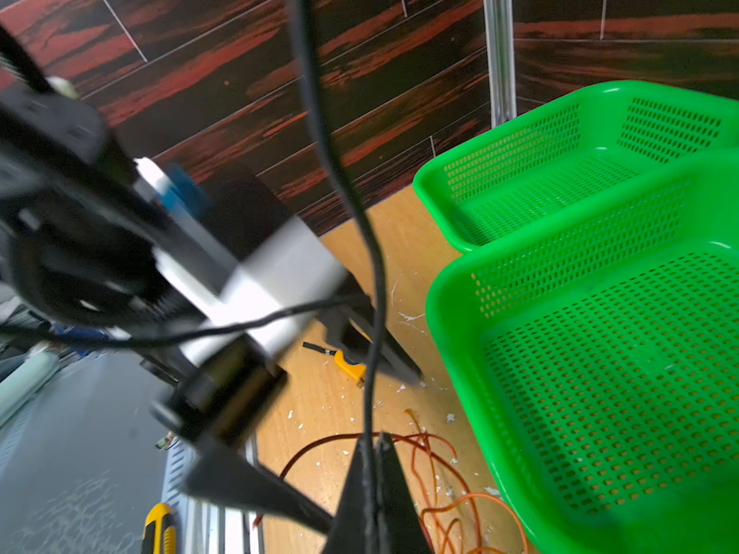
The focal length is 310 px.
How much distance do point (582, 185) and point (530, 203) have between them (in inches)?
3.24

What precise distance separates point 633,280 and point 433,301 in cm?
24.7

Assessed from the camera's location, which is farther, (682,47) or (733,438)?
(682,47)

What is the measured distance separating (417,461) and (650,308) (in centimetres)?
29.7

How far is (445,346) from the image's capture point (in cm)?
29.0

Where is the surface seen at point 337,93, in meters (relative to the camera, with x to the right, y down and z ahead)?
(-0.066, -0.355, 0.637)

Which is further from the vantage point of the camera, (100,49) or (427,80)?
(427,80)

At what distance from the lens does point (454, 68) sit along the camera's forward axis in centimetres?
69.4

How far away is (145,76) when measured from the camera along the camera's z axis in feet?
1.693

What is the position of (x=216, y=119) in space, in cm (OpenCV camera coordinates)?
(-29.1, -28.0, 58.5)

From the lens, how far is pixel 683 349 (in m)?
0.306

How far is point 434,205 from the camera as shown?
450 mm

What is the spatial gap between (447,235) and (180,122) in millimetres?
527

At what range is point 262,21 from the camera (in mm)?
534

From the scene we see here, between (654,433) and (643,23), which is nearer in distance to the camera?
(654,433)

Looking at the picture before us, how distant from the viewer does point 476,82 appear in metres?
0.731

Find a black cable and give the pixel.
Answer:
[382, 288]

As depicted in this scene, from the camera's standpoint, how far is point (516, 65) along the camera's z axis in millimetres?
694
